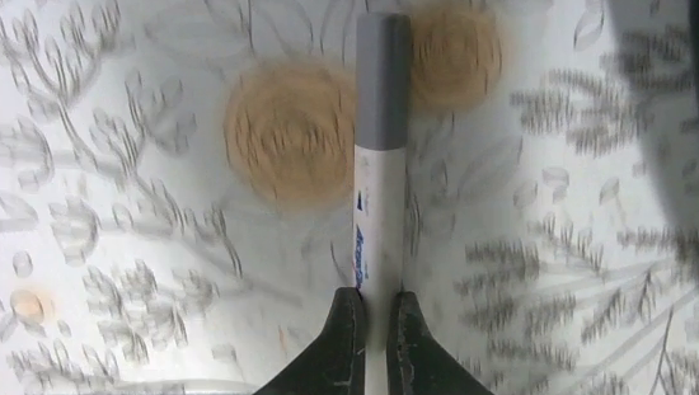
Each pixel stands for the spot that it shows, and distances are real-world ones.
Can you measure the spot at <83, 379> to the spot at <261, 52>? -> It's about 11.3 cm.
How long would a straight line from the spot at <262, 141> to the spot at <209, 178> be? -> It comes to 1.8 cm.
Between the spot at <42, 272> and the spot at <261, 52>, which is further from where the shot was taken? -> I think the spot at <42, 272>.
